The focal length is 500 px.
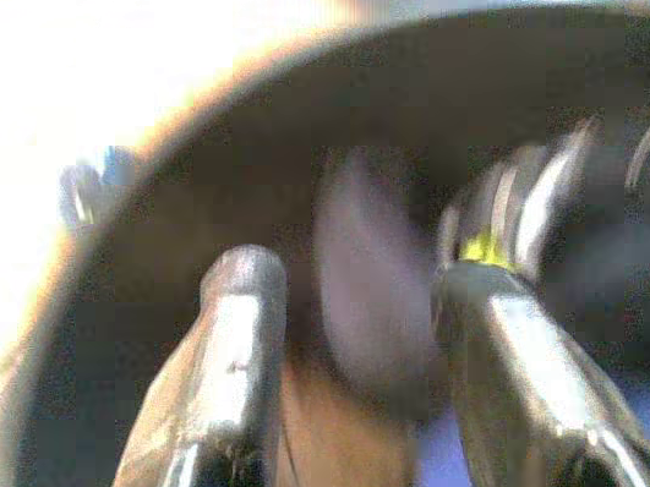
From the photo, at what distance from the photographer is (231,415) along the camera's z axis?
44mm

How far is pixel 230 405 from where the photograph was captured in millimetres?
45

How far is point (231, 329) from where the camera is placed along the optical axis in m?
0.054

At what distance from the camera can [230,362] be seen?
0.049m

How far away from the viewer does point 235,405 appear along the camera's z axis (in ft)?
0.148
